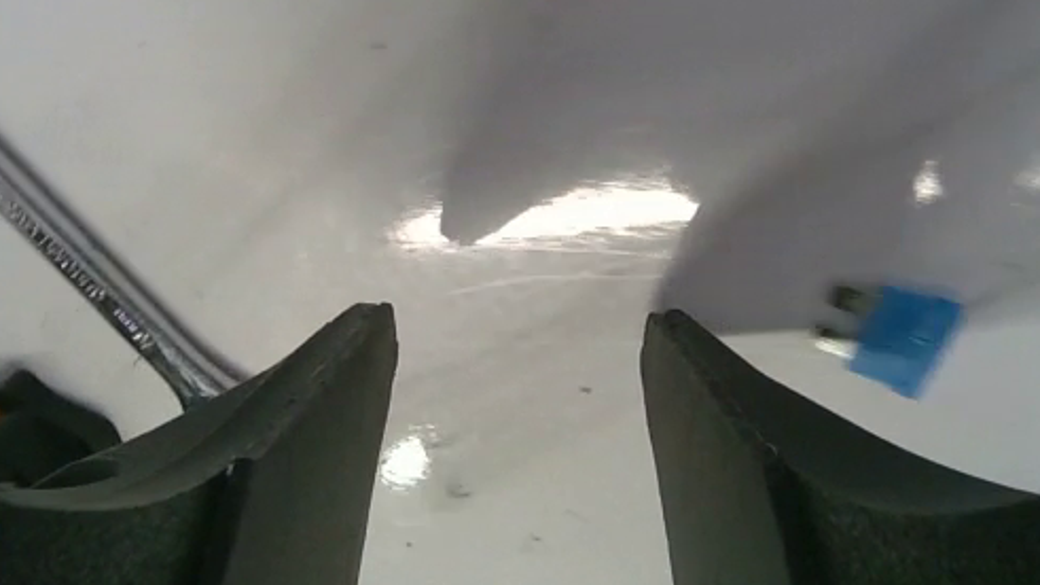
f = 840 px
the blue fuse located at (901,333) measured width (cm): 1.9
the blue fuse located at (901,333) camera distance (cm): 13.7
